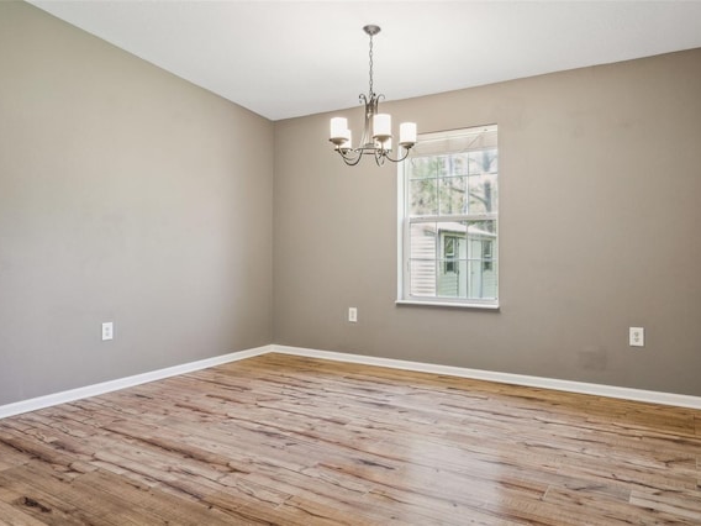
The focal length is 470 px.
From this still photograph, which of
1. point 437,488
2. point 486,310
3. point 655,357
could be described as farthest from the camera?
point 486,310

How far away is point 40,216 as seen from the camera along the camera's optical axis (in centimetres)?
291

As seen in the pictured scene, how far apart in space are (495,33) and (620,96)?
1056 mm

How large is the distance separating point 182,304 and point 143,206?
84 cm

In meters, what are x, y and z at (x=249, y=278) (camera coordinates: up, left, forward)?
(-0.15, 0.96, 4.56)

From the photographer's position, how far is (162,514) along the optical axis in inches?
67.6

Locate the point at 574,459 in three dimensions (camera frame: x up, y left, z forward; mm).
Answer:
(-913, -1040, 2179)

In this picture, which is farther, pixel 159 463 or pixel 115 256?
pixel 115 256

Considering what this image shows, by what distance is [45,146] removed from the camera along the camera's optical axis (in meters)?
2.94

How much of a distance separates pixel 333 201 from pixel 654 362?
286 centimetres

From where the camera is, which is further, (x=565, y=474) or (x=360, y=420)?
(x=360, y=420)

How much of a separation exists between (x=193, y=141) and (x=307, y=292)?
1.71 m

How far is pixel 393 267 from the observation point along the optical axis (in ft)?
13.7

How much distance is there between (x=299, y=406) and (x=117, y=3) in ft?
8.61

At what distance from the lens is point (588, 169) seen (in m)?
3.38

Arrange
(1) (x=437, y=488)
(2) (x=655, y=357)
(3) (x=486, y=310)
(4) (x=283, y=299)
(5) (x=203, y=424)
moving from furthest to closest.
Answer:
1. (4) (x=283, y=299)
2. (3) (x=486, y=310)
3. (2) (x=655, y=357)
4. (5) (x=203, y=424)
5. (1) (x=437, y=488)

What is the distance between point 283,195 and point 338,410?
2.50 meters

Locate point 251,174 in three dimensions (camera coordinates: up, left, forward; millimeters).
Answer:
(848, 954, 4565)

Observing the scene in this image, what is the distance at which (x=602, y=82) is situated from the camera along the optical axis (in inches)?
132

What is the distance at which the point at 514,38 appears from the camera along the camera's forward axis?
304 centimetres

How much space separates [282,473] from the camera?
80.4 inches

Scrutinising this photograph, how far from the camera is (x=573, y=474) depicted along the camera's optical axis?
2022 mm

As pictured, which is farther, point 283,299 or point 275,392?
point 283,299
